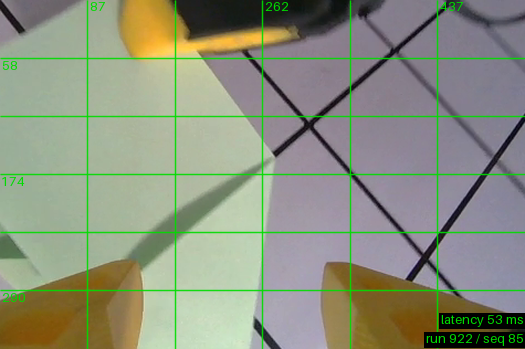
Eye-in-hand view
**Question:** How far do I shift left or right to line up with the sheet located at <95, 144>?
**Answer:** left 2.0 inches

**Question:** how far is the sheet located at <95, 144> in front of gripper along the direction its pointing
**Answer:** 3.0 inches

